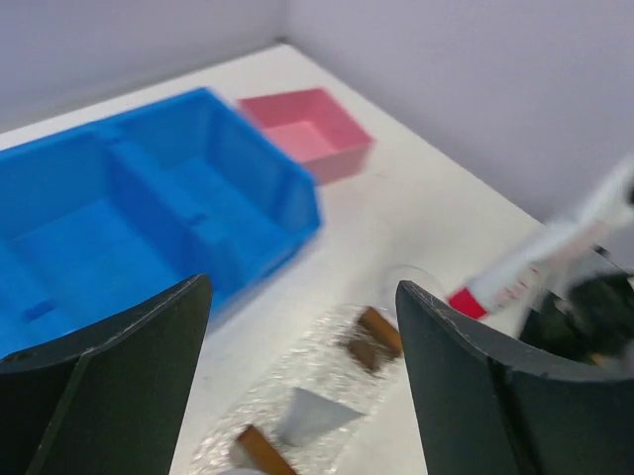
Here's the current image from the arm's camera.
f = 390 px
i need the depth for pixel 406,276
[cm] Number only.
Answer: 56.6
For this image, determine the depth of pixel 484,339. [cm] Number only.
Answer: 8.7
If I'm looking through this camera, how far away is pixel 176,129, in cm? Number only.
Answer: 50.7
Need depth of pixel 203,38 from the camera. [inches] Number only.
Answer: 28.6
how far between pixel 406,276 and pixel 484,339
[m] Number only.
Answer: 0.489
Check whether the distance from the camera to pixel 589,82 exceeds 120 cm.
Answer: No
